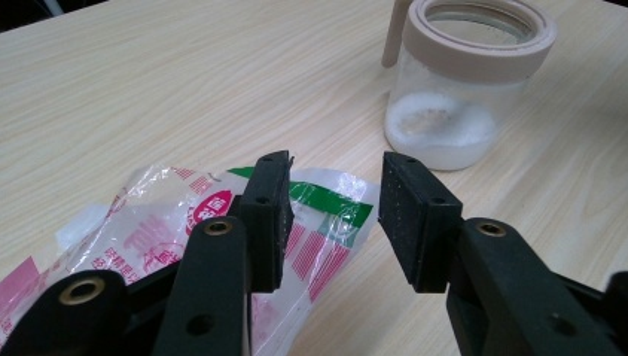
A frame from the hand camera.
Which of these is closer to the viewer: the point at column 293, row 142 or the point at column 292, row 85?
point at column 293, row 142
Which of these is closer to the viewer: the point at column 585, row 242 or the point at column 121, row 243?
point at column 121, row 243
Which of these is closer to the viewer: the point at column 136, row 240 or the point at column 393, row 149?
point at column 136, row 240
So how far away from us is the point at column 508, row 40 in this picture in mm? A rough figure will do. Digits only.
194
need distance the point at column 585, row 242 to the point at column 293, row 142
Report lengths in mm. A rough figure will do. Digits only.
201
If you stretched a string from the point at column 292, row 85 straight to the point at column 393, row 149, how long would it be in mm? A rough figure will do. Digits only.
112
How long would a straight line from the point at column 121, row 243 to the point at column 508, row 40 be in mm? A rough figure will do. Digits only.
239
